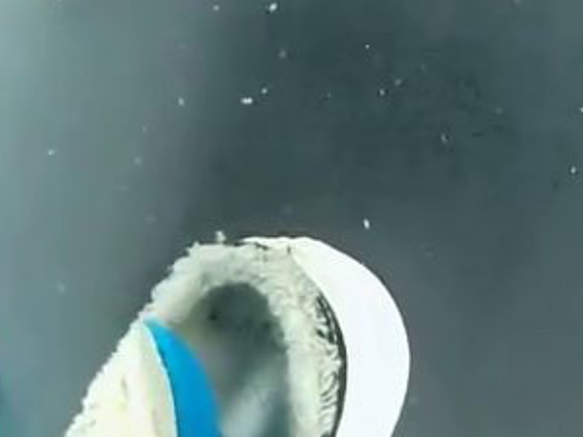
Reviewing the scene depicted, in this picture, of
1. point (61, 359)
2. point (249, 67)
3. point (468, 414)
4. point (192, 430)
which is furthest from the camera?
point (61, 359)

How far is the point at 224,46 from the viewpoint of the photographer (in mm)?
164

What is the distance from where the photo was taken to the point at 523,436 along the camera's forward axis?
0.105m

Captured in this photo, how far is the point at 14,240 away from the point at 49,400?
0.377ft

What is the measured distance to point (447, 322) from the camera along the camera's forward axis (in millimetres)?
122

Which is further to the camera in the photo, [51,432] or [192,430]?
[51,432]

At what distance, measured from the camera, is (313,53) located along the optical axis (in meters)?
0.146

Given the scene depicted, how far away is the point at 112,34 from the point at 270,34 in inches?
3.98

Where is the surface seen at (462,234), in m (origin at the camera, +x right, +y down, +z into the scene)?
(0.054, 0.002, 0.122)

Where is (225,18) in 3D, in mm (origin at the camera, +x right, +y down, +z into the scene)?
(-23, -88, 164)

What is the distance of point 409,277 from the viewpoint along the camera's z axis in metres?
0.128

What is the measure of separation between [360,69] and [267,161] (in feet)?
0.161

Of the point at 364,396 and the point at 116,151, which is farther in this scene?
the point at 116,151

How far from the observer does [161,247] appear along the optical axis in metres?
0.174

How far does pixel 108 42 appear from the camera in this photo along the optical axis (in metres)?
0.199

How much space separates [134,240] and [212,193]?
49 millimetres

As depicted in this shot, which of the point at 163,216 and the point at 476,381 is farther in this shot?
the point at 163,216

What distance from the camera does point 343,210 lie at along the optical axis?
13.9cm

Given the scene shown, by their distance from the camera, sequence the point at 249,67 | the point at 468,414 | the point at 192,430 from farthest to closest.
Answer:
1. the point at 249,67
2. the point at 468,414
3. the point at 192,430

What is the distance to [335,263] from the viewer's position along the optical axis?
13.3cm

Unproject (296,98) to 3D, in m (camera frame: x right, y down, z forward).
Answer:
(0.003, -0.044, 0.149)

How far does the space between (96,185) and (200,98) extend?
0.075 metres
